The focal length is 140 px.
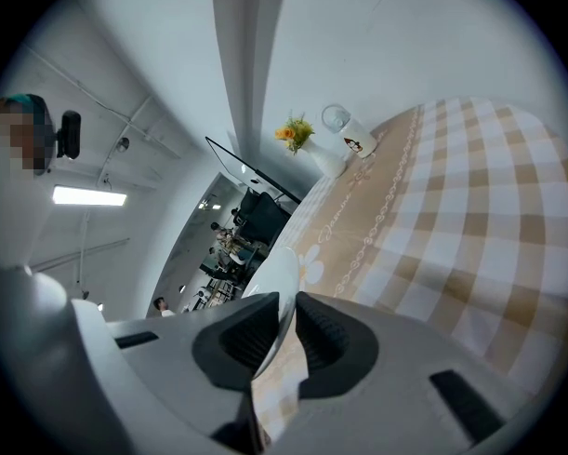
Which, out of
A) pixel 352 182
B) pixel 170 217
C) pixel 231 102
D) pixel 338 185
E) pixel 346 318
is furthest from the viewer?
pixel 170 217

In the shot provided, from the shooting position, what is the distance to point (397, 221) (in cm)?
19.3

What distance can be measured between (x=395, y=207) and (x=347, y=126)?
0.31 metres

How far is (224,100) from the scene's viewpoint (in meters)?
0.61

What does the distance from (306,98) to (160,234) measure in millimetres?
3659

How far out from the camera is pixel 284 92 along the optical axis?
21.13 inches

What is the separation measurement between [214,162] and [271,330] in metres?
3.30

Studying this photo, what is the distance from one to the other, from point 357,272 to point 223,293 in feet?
13.67

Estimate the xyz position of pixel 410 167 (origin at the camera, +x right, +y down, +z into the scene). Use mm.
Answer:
(254, -120, 211)

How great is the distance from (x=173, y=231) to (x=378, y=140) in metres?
3.62

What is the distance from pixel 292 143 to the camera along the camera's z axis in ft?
1.53

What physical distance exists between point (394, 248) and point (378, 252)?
0.089ft

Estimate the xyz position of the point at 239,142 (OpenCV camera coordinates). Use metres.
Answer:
(-0.424, -0.800, 1.176)

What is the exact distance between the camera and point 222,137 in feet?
4.02

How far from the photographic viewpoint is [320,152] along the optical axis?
1.632ft

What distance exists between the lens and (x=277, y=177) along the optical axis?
187.9 centimetres

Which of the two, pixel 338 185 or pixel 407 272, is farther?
pixel 338 185

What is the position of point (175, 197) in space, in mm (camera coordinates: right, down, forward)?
(-2358, -632, 2571)

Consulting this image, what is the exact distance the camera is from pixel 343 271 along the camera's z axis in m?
0.25

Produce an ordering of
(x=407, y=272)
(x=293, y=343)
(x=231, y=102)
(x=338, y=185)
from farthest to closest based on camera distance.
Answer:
(x=231, y=102) → (x=338, y=185) → (x=293, y=343) → (x=407, y=272)

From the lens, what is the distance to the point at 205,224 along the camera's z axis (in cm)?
382.7

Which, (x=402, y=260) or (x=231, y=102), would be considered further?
(x=231, y=102)

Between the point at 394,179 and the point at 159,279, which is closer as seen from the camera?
the point at 394,179
